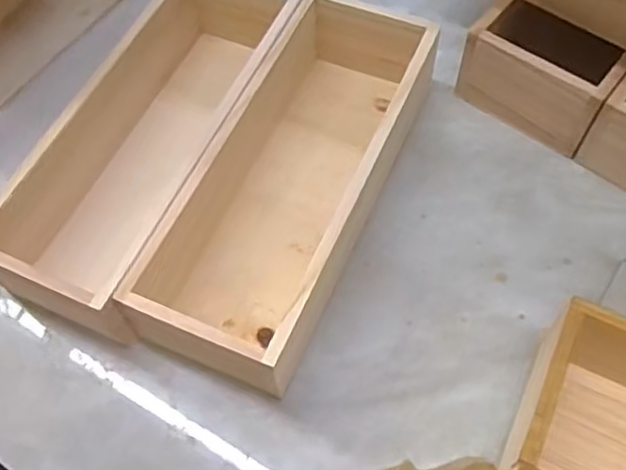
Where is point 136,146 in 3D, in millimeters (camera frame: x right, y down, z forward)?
(-134, -67, 489)

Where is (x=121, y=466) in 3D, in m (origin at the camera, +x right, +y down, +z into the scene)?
(-0.112, 0.135, 0.379)

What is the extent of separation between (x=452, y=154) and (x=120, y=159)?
245mm

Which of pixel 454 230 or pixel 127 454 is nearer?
pixel 127 454

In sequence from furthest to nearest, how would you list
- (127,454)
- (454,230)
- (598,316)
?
(454,230) → (127,454) → (598,316)

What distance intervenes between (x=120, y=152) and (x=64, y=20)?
0.17 meters

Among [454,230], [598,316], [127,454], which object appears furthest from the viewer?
[454,230]

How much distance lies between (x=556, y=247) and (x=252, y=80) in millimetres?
232

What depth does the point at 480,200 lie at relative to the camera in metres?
0.46

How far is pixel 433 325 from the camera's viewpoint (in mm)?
411

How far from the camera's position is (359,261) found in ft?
1.42

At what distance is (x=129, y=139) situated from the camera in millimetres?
488

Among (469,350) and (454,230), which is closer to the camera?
(469,350)

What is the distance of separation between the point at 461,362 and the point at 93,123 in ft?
0.95

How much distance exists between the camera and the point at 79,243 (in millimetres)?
457

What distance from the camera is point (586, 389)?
37.8cm

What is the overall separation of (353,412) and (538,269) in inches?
6.10

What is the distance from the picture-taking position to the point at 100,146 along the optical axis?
460 mm

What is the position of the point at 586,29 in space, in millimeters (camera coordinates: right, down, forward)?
(188, -141, 449)

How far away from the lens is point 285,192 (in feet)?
1.53

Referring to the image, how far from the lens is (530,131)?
0.48m

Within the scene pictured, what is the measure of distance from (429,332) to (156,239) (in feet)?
0.58
